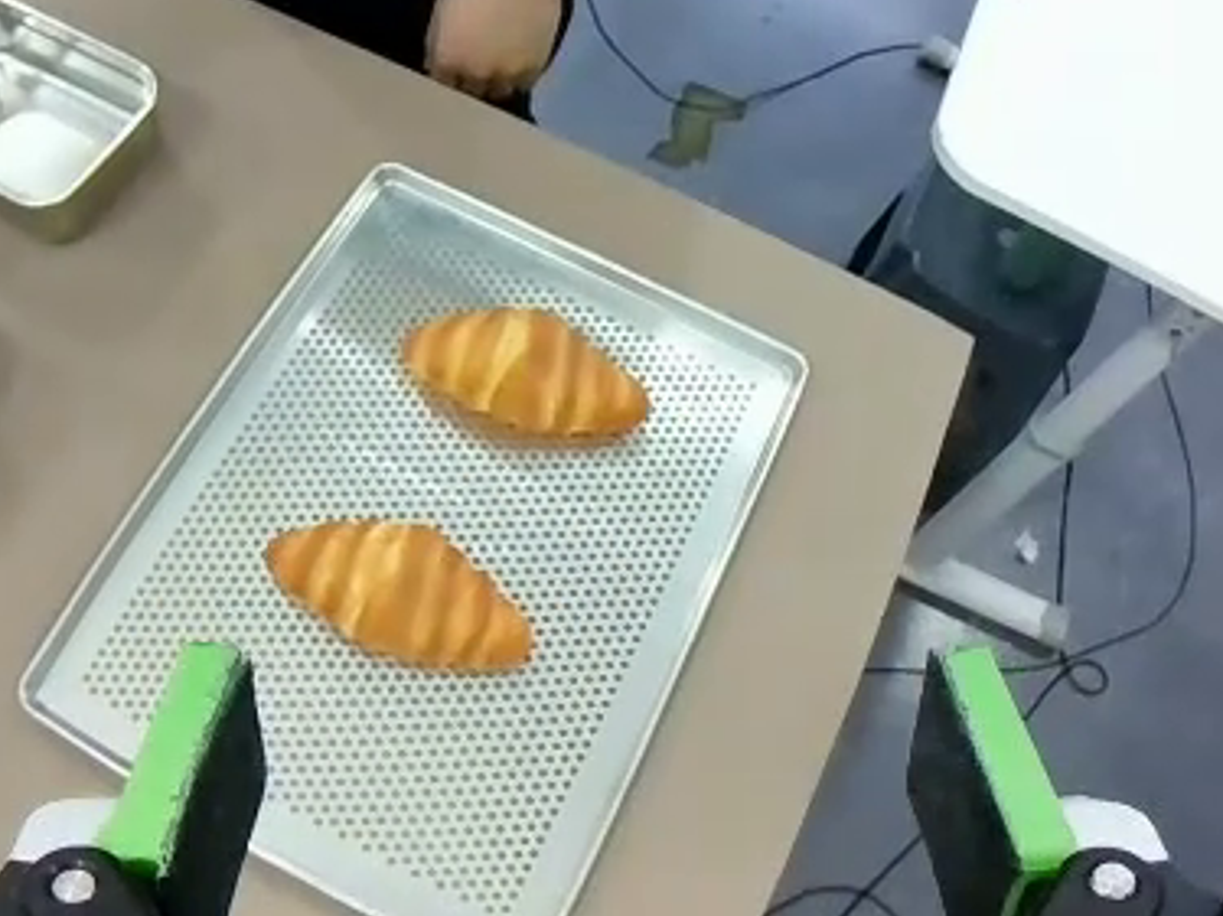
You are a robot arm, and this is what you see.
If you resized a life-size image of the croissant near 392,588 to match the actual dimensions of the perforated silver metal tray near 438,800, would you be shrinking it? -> no
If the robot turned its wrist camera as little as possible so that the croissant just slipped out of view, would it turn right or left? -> right
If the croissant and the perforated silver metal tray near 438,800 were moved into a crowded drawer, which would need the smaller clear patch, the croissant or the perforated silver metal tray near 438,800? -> the croissant
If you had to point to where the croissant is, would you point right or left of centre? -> left
